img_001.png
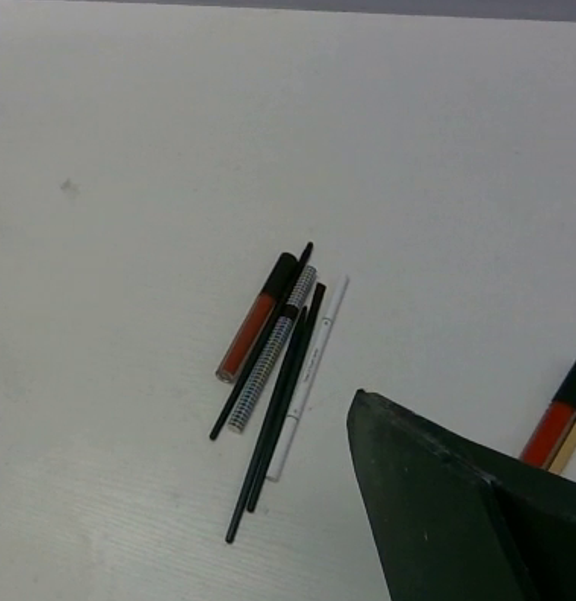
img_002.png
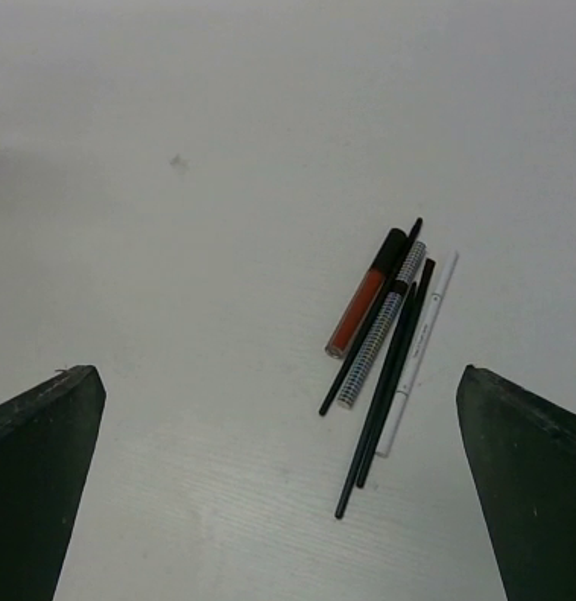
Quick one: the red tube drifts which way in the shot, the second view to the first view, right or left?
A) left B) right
A
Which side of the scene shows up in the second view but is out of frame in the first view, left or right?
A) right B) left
B
